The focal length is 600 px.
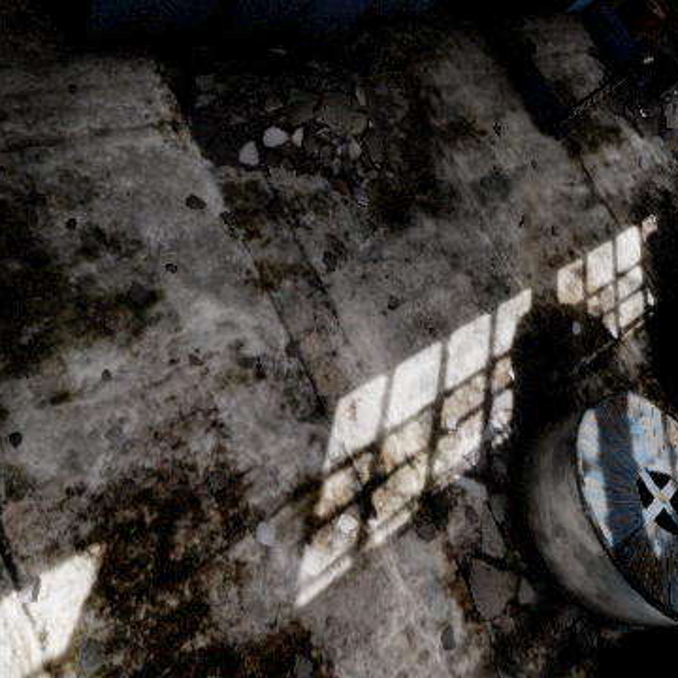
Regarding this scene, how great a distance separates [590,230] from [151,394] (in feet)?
22.7

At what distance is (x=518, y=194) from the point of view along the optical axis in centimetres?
832

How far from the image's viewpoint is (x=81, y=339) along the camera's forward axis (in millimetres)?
4697

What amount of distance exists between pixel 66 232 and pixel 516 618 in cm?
546

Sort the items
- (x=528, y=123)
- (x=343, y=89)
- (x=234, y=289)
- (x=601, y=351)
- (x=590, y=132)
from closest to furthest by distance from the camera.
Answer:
(x=234, y=289) < (x=343, y=89) < (x=601, y=351) < (x=528, y=123) < (x=590, y=132)

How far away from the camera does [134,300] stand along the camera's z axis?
498 centimetres

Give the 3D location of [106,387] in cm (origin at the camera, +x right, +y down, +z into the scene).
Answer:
(-183, 35, 473)

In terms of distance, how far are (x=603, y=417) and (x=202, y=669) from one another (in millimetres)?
4336

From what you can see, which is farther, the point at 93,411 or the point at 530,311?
the point at 530,311

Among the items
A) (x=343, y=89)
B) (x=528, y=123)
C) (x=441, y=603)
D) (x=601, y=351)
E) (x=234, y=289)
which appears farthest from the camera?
(x=528, y=123)

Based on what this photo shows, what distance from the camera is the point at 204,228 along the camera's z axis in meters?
5.52

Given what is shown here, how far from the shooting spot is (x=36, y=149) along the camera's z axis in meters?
4.82

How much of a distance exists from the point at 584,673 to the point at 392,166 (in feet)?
18.2

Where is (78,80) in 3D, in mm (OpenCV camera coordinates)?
(-2446, -2424, 5168)

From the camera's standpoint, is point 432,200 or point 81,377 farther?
point 432,200

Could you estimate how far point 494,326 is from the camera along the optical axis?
7.31 metres

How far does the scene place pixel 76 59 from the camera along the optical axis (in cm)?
521

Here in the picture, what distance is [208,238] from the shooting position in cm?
552

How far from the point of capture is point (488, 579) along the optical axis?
6.29 m

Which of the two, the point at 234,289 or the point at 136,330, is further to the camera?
the point at 234,289

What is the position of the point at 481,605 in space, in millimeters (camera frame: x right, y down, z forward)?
(1281, 2382, 6165)

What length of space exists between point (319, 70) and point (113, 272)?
3274 mm

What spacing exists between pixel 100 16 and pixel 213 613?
5.10 metres
